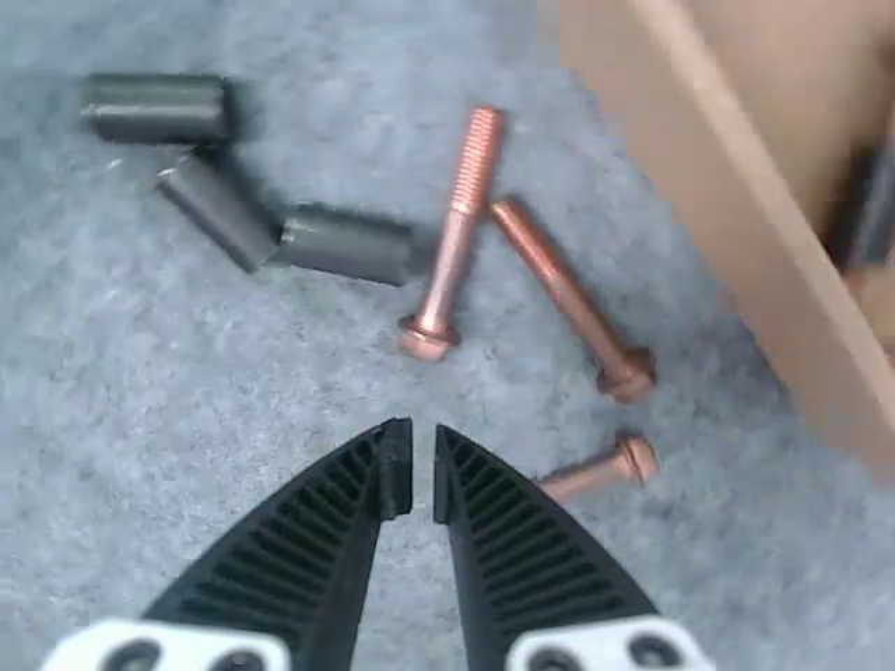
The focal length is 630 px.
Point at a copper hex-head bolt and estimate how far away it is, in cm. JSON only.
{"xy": [632, 462], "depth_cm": 20.9}
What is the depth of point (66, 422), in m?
0.204
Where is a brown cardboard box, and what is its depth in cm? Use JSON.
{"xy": [713, 118], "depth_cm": 12.1}
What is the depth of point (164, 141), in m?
0.167
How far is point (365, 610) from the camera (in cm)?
23.7
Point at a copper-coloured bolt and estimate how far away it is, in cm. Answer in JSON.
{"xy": [625, 378], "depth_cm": 19.8}
